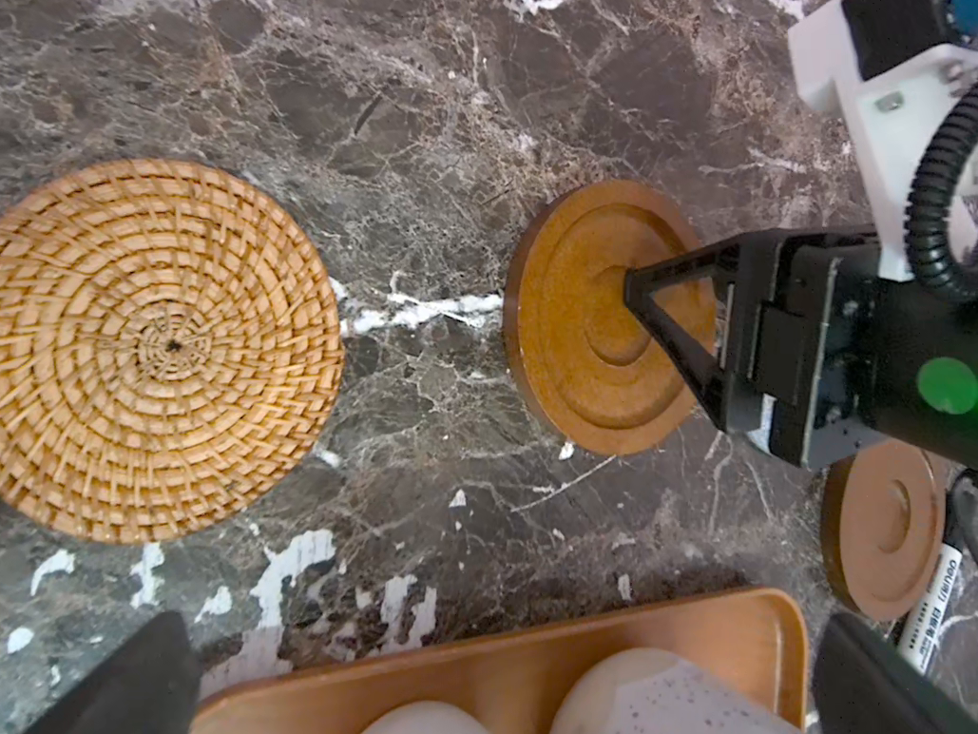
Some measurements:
Query: Going 40 centimetres along the direction the fingers point: short of the brown wooden coaster at (594, 377) still? (Y/N)
Result: N
Query: How far apart sideways are the gripper tips and the brown wooden coaster at (594, 377), and in what direction? Round it. Say it as you would aloud.
Result: right: four centimetres
Query: How far does the TCP still need to travel forward to reach the level of the tan rattan coaster at (138, 335)? Round it. Say it as you would aloud.
Result: ten centimetres
Query: In which direction and by how much should the end effector translate sideways to align with the tan rattan coaster at (138, 335)? Round it. Say it as you would aloud.
Result: left: eleven centimetres
